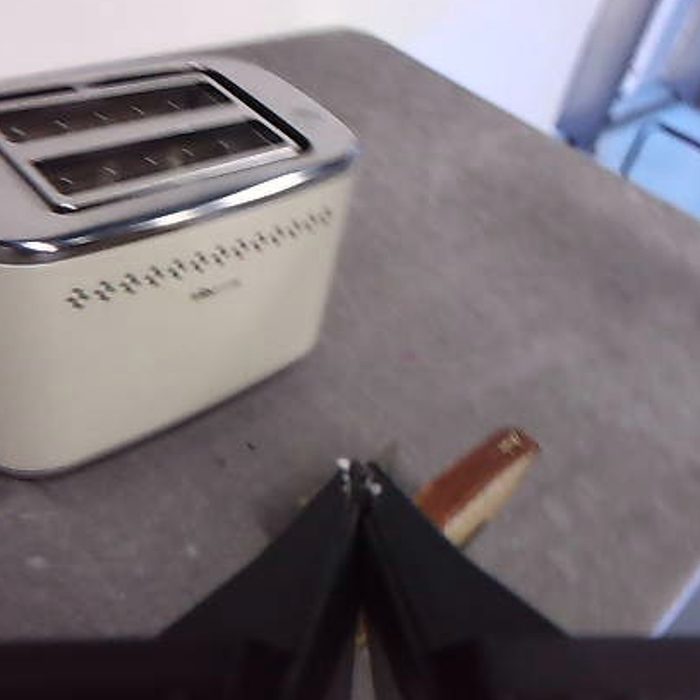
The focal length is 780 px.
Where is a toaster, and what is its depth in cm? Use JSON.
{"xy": [115, 235], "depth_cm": 36.8}
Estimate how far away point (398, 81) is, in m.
1.02
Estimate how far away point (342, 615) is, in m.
0.11
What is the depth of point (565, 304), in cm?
71.2
